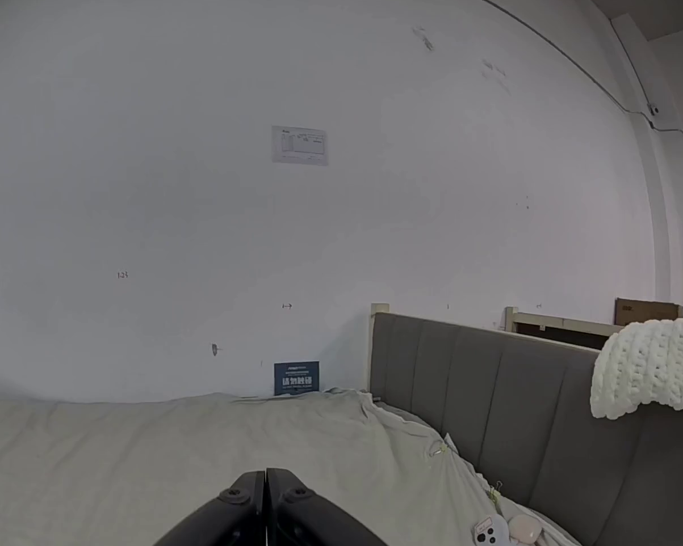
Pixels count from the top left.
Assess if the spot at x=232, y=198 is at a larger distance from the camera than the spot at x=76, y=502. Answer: Yes
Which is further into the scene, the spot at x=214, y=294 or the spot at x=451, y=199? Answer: Out of the spot at x=214, y=294 and the spot at x=451, y=199, the one further from the camera is the spot at x=451, y=199.
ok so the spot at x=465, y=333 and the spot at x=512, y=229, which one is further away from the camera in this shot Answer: Looking at the spot at x=465, y=333 and the spot at x=512, y=229, the one further back is the spot at x=512, y=229.
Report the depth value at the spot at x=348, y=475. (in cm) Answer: The estimated depth of the spot at x=348, y=475 from the camera is 57.3 cm.
